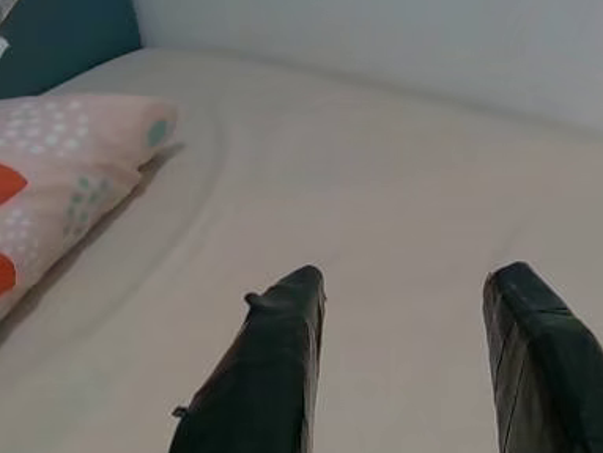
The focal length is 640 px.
Say the depth of the surface at (186, 232). Answer in millimetres. No need to be exact. Don't use digits.
Seven hundred fifty-five millimetres

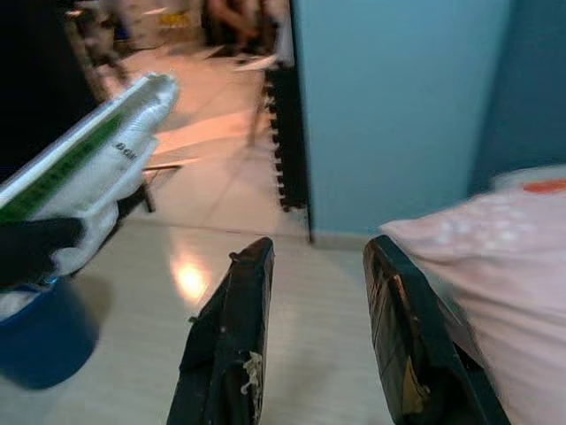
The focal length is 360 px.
Say the depth of the surface at (541, 411). Answer in millimetres. No need to be exact. Don't use digits.
Three hundred two millimetres

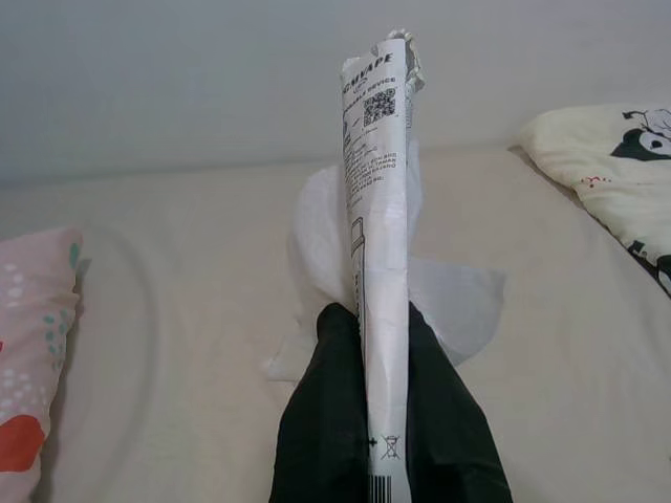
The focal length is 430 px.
Say the depth of the surface at (250, 362). Answer in millimetres. No need to be exact. Don't use digits.
Five hundred thirty-three millimetres

